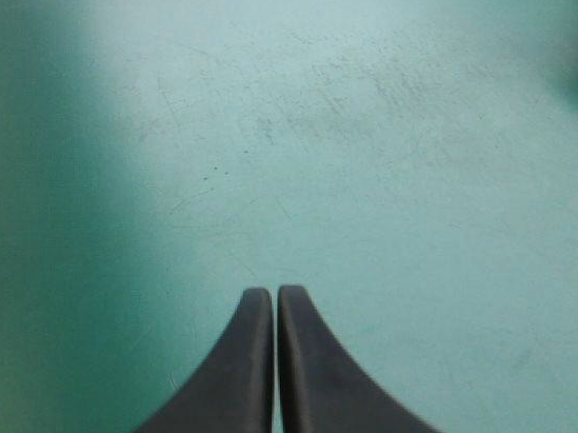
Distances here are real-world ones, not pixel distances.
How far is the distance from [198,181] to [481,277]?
0.681ft

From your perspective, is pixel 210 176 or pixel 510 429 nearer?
pixel 510 429

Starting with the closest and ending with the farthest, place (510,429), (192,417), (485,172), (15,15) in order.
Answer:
(192,417) < (510,429) < (485,172) < (15,15)

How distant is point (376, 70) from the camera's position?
49.0 cm

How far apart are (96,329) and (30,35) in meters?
0.397

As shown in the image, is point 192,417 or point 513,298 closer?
point 192,417

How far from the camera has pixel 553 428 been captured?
26.8cm

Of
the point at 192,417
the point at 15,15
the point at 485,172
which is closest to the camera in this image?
the point at 192,417

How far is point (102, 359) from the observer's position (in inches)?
11.68

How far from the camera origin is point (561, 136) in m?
0.417

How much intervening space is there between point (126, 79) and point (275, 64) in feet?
0.472

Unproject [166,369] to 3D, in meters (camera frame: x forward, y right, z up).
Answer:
(0.292, -0.068, -0.084)

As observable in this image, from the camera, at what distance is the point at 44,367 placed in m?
0.294

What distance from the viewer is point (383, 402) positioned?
0.074 meters

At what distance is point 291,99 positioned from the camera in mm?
461

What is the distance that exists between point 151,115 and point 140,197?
0.102m

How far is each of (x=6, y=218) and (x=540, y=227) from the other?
1.212ft

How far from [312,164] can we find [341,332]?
145 mm

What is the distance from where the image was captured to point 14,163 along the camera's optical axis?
41.3 centimetres

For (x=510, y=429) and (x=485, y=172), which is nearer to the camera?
(x=510, y=429)

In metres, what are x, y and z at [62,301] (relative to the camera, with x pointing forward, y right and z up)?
(0.323, -0.140, -0.053)

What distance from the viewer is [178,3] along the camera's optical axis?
0.594 meters

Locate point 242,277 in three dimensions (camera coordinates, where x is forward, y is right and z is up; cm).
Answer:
(33.2, -2.9, -3.9)
